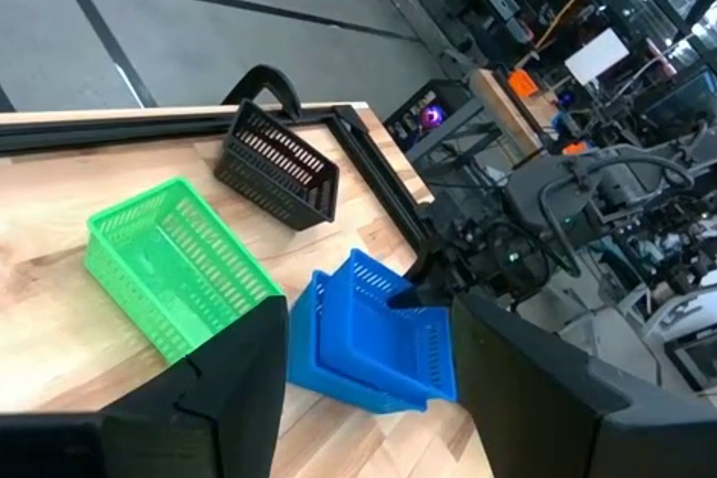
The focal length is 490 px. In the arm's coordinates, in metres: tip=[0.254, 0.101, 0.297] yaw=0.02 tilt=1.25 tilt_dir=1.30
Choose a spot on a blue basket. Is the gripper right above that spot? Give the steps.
Blue basket: pixel (311, 376)
Going straight down, the gripper lands: below the picture
Offset right in the picture ≈ 0.199 m
Offset up in the picture ≈ 0.169 m
Picture right, in the arm's axes = (cos(yaw), sin(yaw)) = (cos(0.02), sin(0.02)) = (1.000, 0.020)
Picture up, in the arm's axes = (-sin(yaw), cos(yaw)) = (-0.020, 1.000)
Move = offset right × picture right + offset up × picture up = 0.199 × (1.000, 0.020) + 0.169 × (-0.020, 1.000) = (0.196, 0.173) m
Target = tip + move = (0.254, 0.101) + (0.196, 0.173) = (0.450, 0.274) m
Length of the move = √(0.196² + 0.173²) = 0.261 m
Lined up (within 0.02 m)? 0.261 ≥ 0.02, so no
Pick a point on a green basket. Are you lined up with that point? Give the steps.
Green basket: pixel (175, 270)
Going straight down, the gripper lands: below the picture
Offset right in the picture ≈ 0.058 m
Offset up in the picture ≈ 0.240 m
Picture right, in the arm's axes = (cos(yaw), sin(yaw)) = (cos(0.02), sin(0.02)) = (1.000, 0.020)
Picture up, in the arm's axes = (-sin(yaw), cos(yaw)) = (-0.020, 1.000)
Move = offset right × picture right + offset up × picture up = 0.058 × (1.000, 0.020) + 0.240 × (-0.020, 1.000) = (0.053, 0.241) m
Target = tip + move = (0.254, 0.101) + (0.053, 0.241) = (0.307, 0.342) m
Length of the move = √(0.053² + 0.241²) = 0.247 m
Lined up (within 0.02 m)? 0.247 ≥ 0.02, so no
